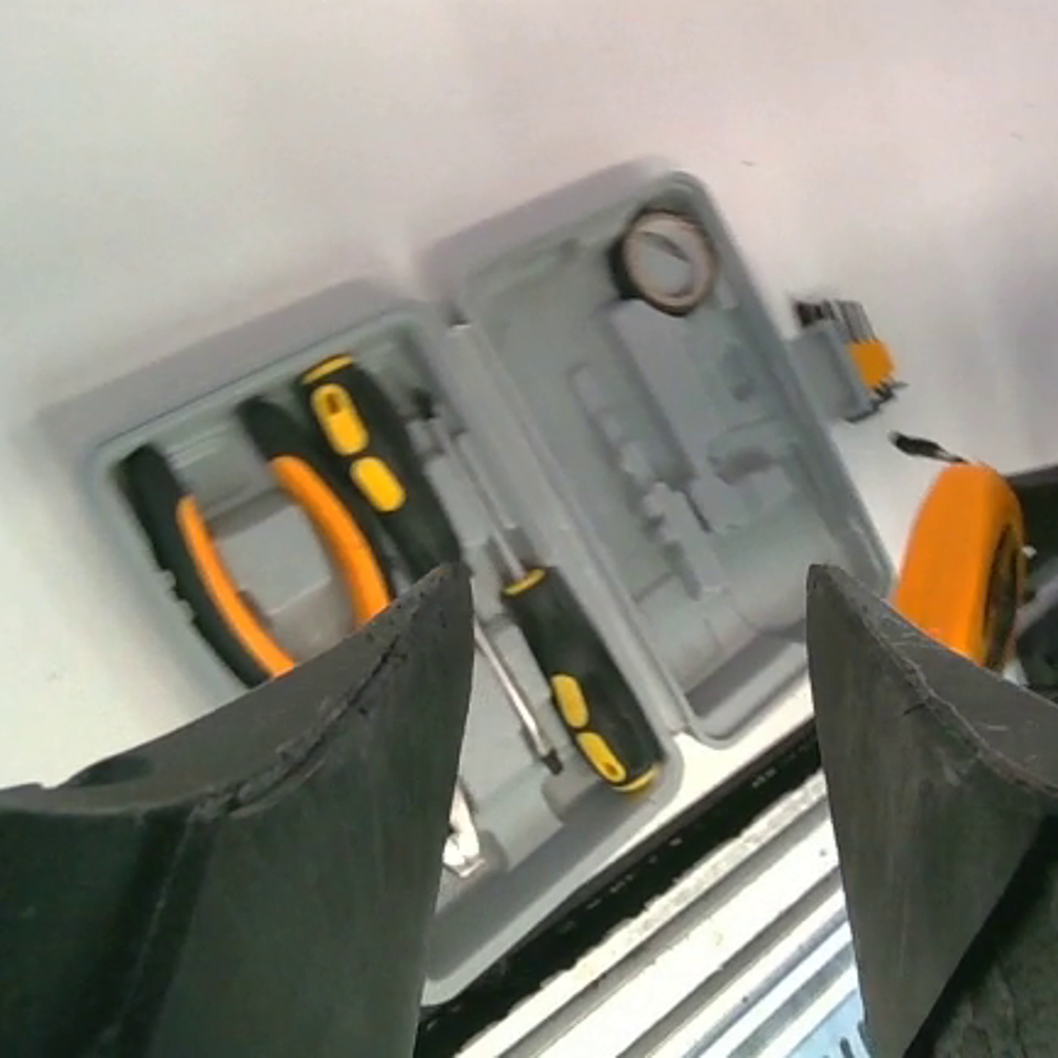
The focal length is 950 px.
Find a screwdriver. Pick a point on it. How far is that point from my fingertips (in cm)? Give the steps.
Where the fingertips would meet: at (638, 592), depth ≈ 14.9 cm
Screwdriver: at (604, 717), depth ≈ 32.6 cm
Forward = object depth − fingertip depth = 32.6 − 14.9 = 17.7 cm
Right of the fingertips ≈ -1.4 cm
Down from the fingertips ≈ 6.5 cm
Straight-line distance = √(forward² + right² + down²) = √(17.7² + (-1.4)² + 6.5²) = 18.9 cm
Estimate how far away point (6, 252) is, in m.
0.274
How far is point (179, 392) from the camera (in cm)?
29.4
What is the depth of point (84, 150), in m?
0.288
